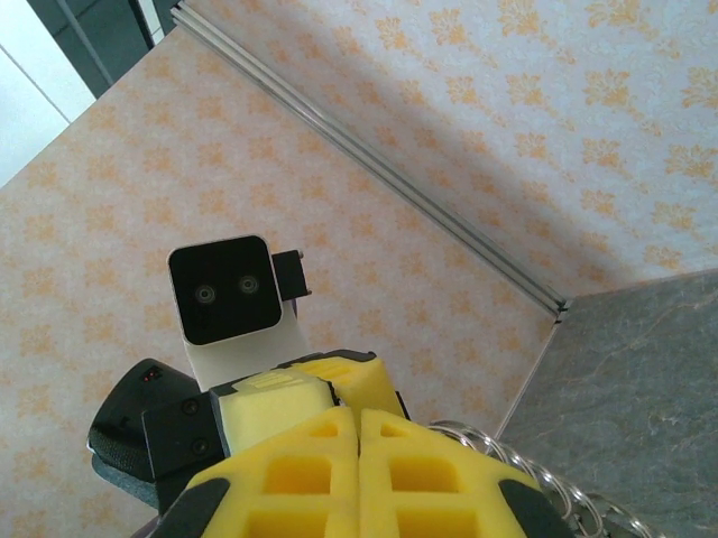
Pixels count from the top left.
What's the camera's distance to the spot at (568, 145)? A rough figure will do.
about 56 centimeters
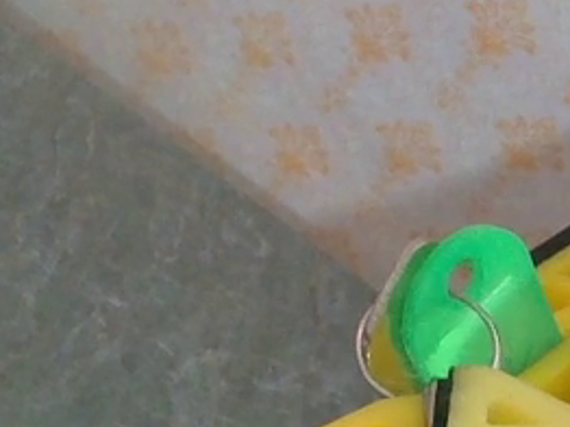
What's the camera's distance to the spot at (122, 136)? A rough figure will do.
about 68 centimeters
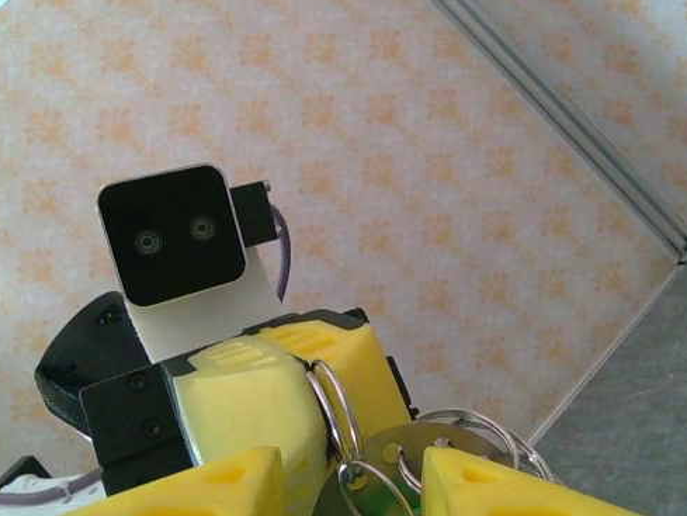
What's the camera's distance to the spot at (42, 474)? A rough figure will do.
about 43 centimeters
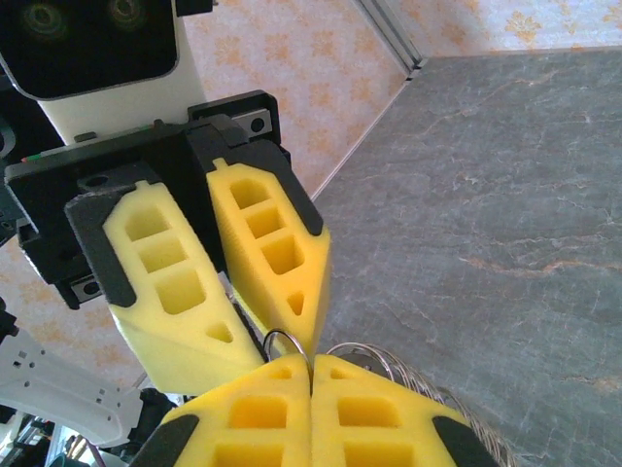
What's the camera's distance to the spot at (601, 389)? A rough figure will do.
about 29 centimeters
